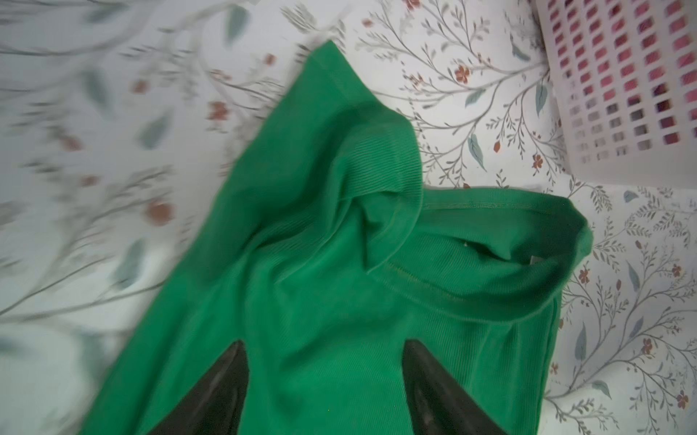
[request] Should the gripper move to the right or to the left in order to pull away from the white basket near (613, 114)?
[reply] Left
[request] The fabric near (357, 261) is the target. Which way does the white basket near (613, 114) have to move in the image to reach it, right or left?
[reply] Left
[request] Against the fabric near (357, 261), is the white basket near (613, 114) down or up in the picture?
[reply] Up
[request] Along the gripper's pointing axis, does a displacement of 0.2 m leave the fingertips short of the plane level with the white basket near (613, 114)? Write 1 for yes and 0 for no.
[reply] 0
